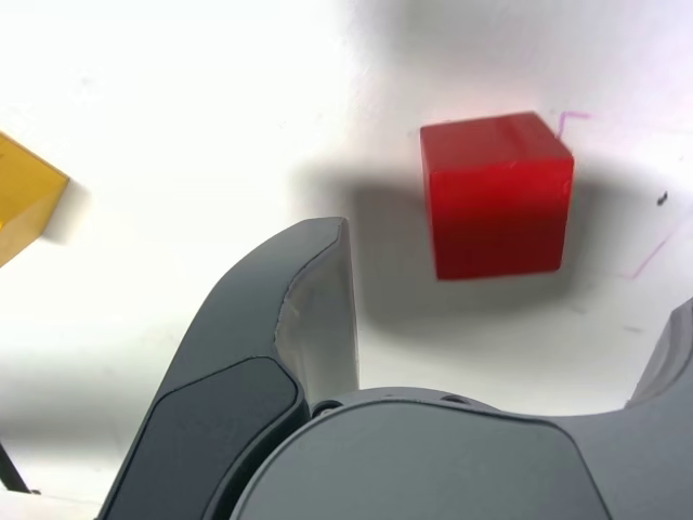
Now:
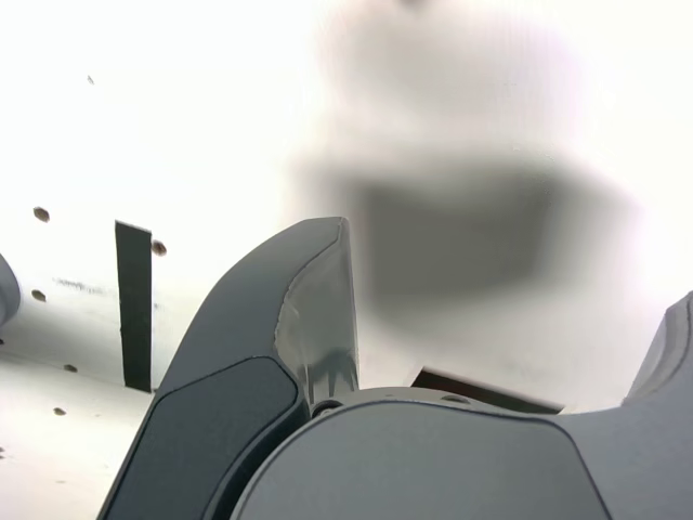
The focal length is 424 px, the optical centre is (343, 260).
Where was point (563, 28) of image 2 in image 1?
[173, 249]
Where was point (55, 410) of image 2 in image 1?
out of view
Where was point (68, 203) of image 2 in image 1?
out of view
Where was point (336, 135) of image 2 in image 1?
[60, 321]
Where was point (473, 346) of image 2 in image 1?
hidden
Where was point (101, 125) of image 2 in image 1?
out of view
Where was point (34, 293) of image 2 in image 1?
out of view
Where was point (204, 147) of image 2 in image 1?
out of view
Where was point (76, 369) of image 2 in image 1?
out of view
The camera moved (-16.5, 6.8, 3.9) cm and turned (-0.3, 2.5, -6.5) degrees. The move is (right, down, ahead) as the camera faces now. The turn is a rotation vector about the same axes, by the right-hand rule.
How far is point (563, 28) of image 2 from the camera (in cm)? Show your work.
Same point in image 1: (173, 249)
Lens distortion: small
With the camera's turn undone = (173, 249) rotated by (0.3, -2.5, 6.5) degrees = (154, 226)
Disparity in x = 154 - 563 = -409 px
Pixels from centre = 154 - 343 = -189 px
Depth = (focal length * move right - pixels from centre * move ahead) / disparity = (424 * (-16.5) - (-189) * 3.9) / (-409) = (-6996 - (-737.1)) / (-409) = -6258.9 / (-409) = 15.3 cm
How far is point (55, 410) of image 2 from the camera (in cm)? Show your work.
Same point in image 1: out of view, so can't triangulate
Depth by eye: about 34.1 cm
